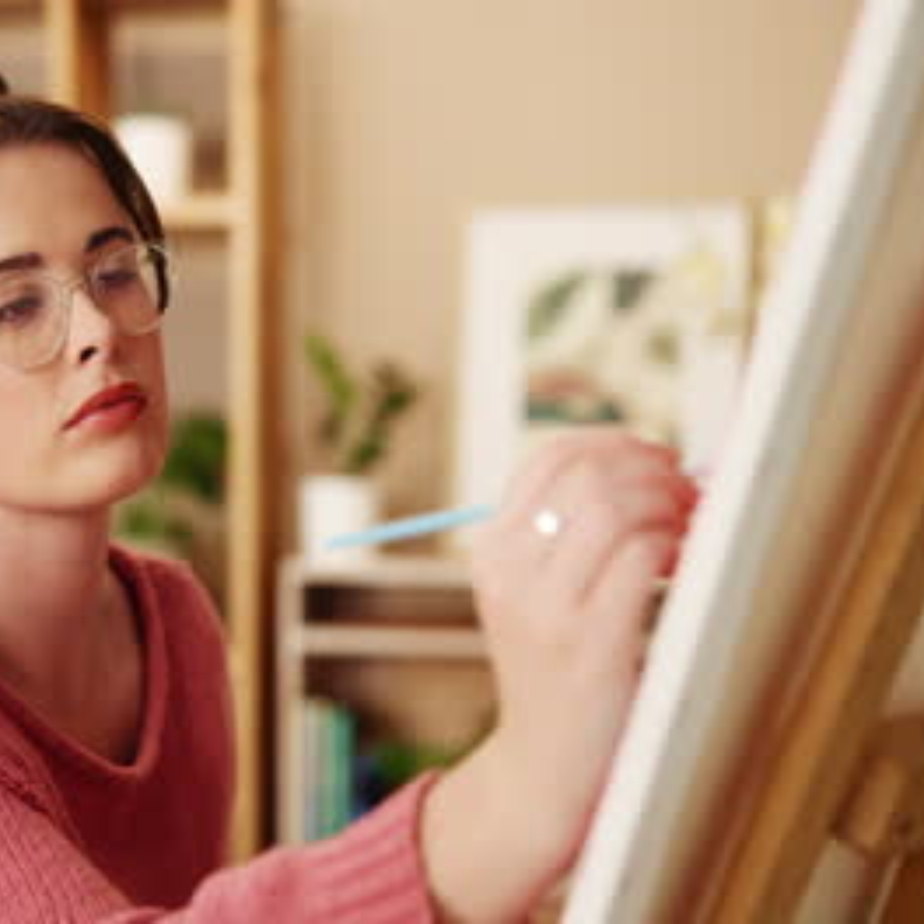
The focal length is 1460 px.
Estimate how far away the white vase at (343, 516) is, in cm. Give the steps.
Edge pixels: (341, 474), (341, 562)
Physical size ≈ 19.0 cm
Size in the image = 562 - 474 = 88 px
Distance = focal length × physical size / size in the image = 1460 × 19.0 / 88 = 315.2 cm
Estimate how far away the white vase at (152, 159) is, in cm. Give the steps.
Edge pixels: (127, 113), (180, 201)
Physical size ≈ 21.9 cm
Size in the image = √((180 - 127)² + (201 - 113)²) = 103 px
Distance = focal length × physical size / size in the image = 1460 × 21.9 / 103 = 310.4 cm
